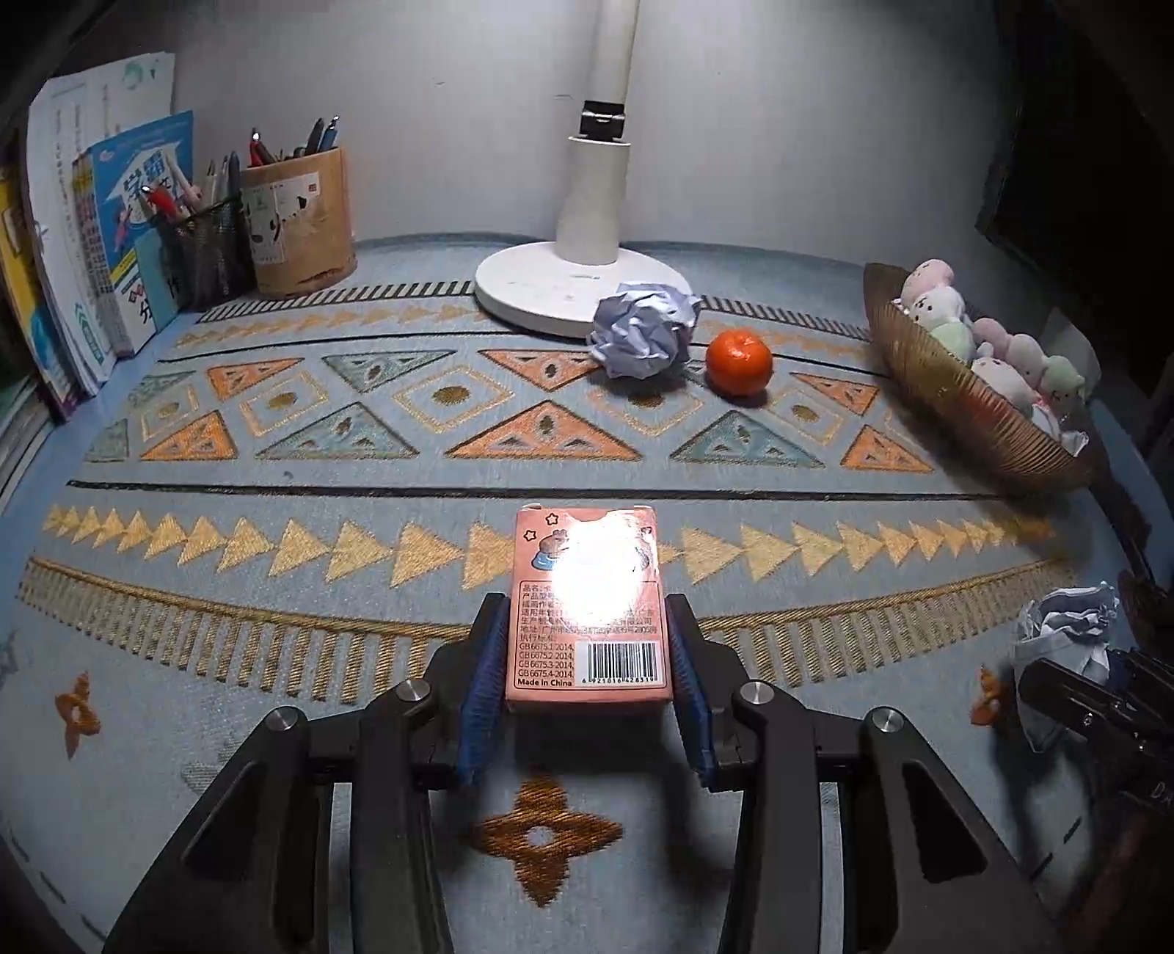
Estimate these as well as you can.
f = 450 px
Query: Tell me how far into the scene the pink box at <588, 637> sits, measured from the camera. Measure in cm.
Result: 10.2
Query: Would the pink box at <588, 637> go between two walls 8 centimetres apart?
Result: yes
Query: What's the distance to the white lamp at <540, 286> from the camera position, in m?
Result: 0.283
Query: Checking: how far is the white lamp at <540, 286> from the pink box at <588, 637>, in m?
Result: 0.251
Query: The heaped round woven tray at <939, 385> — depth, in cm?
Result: 20.5
